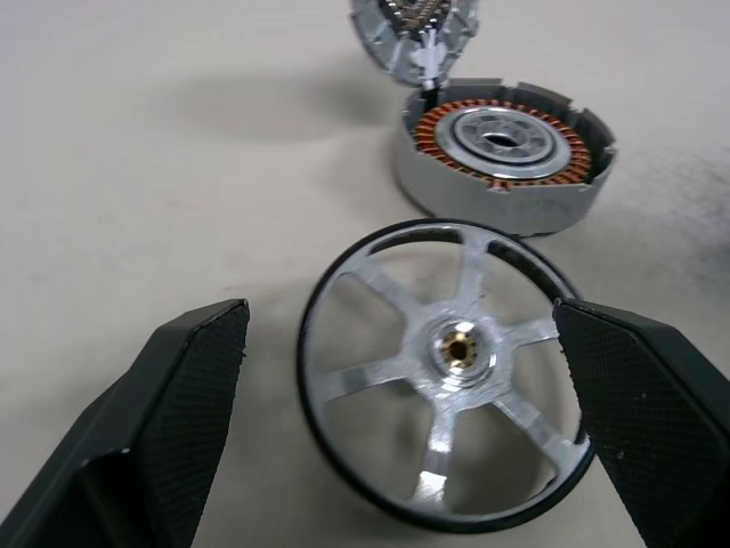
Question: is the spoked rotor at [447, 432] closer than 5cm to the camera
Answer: no

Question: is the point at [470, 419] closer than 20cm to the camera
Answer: yes

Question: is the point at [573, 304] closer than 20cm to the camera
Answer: yes

